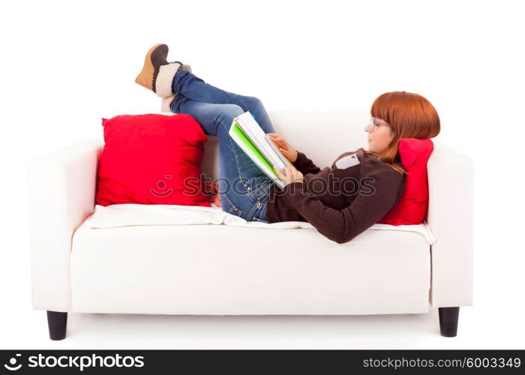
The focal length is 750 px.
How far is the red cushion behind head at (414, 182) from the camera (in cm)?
312.9
